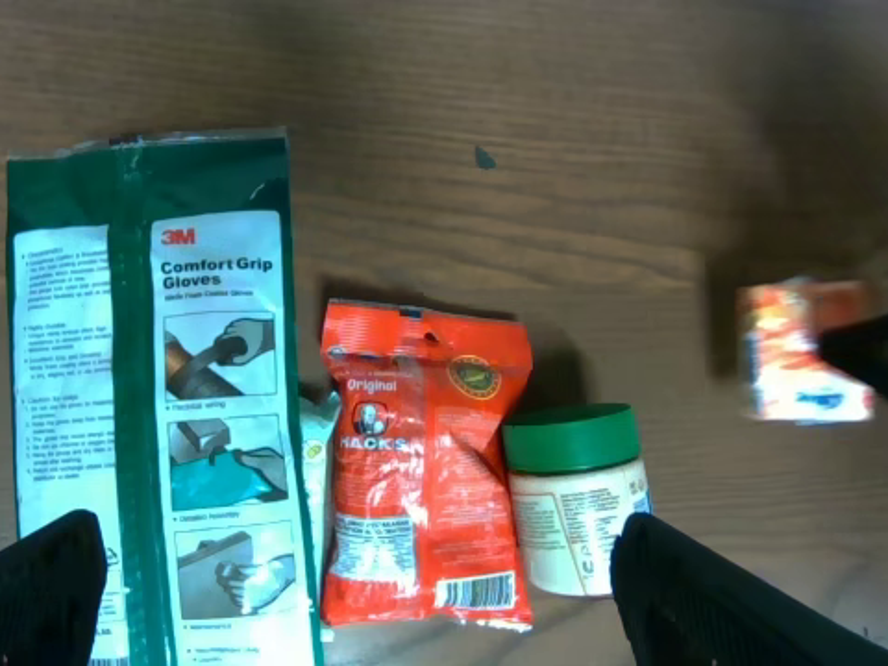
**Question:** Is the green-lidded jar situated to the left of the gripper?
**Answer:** No.

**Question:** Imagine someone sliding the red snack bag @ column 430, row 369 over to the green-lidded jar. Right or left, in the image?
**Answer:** right

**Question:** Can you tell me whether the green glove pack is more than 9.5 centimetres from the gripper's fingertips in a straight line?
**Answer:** Yes.

